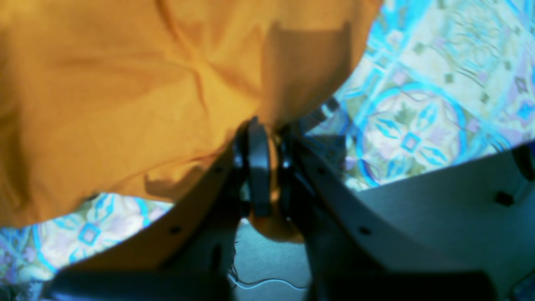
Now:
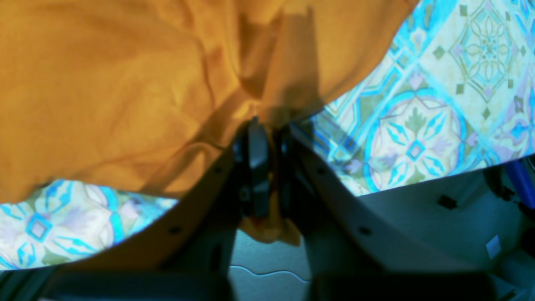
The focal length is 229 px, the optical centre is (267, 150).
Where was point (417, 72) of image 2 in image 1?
[399, 70]
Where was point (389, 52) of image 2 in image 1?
[366, 54]
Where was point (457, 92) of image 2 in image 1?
[446, 81]
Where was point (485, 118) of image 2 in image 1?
[483, 102]
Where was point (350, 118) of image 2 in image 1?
[338, 119]
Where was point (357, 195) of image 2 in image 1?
[357, 191]
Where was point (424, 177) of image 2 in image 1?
[425, 168]
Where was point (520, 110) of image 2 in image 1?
[524, 90]
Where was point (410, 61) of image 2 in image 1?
[390, 60]
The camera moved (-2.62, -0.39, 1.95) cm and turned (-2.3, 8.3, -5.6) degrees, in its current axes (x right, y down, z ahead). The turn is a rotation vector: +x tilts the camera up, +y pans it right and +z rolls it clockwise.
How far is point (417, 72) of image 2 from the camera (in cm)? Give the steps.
In image 1: (399, 70)
Lens distortion: small
Without the rotation = (399, 70) rotated by (2.3, -8.3, 5.6) degrees = (366, 77)
Disparity in x = 366 − 417 = -51 px
Pixels from centre = 366 − 267 = 99 px
Depth = (focal length × move right − pixels from centre × move ahead) ÷ disparity = (229 × (-2.62) − 99 × 1.95) ÷ (-51) = (-599.98 − 193.05) ÷ (-51) = -793.03 ÷ (-51) = 15.5 cm
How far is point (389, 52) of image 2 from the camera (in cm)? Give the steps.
In image 1: (366, 54)
Lens distortion: small
Without the rotation = (366, 54) rotated by (2.3, -8.3, 5.6) degrees = (339, 57)
Disparity in x = 339 − 389 = -50 px
Pixels from centre = 339 − 267 = 72 px
Depth = (focal length × move right − pixels from centre × move ahead) ÷ disparity = (229 × (-2.62) − 72 × 1.95) ÷ (-50) = (-599.98 − 140.4) ÷ (-50) = -740.38 ÷ (-50) = 14.8 cm
